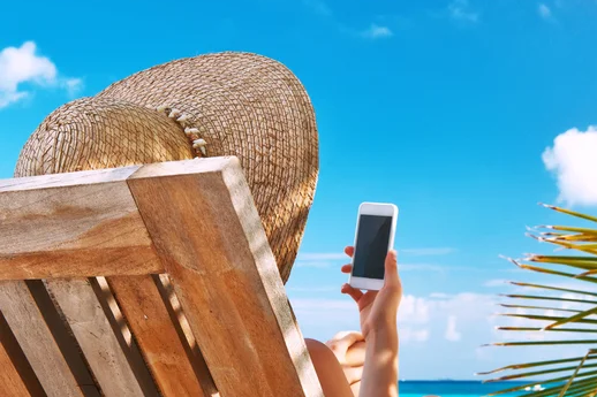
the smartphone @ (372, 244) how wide About 5.3 cm.
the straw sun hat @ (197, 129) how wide About 43.6 cm.
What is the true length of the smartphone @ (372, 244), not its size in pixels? About 12.2 cm.
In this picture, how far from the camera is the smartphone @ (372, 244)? About 176.8 cm.
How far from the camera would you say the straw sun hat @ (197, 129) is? About 196.1 cm.
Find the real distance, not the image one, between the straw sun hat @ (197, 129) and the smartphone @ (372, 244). About 37.9 cm.
